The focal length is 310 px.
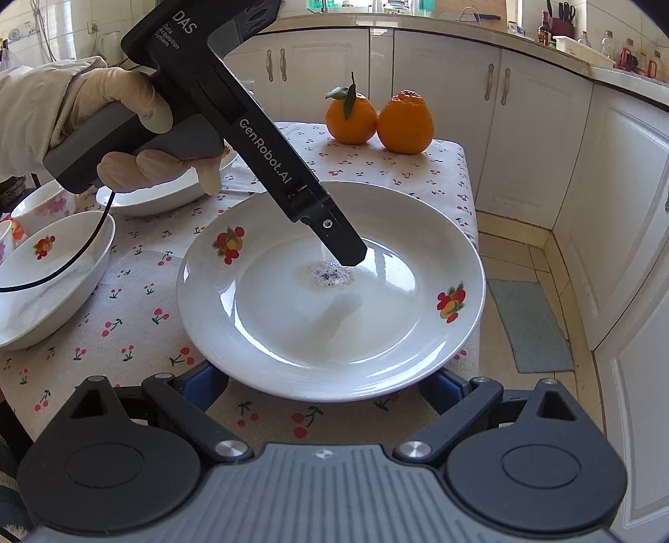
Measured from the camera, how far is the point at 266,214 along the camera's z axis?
0.195m

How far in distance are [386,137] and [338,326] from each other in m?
0.332

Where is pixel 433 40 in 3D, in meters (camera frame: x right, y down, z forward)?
(0.374, -0.841, 0.761)

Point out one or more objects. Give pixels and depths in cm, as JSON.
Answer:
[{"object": "white plate", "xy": [334, 318], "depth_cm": 16.3}, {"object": "grey mat", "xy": [528, 325], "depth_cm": 84.0}, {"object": "cherry-print tablecloth", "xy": [138, 334], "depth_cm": 17.8}]

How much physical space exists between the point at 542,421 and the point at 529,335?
0.966m

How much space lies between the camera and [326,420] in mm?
140

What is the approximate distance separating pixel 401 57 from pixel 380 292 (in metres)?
1.079

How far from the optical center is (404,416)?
14.0 cm

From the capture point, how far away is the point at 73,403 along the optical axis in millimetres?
61

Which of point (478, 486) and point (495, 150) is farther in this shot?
point (495, 150)

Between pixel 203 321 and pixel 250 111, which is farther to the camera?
pixel 203 321

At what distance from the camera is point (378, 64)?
2.928 ft

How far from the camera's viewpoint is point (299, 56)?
3.124 feet

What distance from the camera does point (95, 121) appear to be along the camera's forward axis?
129mm

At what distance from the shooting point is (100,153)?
140 mm

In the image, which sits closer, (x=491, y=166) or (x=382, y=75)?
(x=382, y=75)

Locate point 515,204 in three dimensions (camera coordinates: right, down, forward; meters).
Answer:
(0.778, -0.337, 1.060)

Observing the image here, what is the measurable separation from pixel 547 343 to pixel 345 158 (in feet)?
2.809
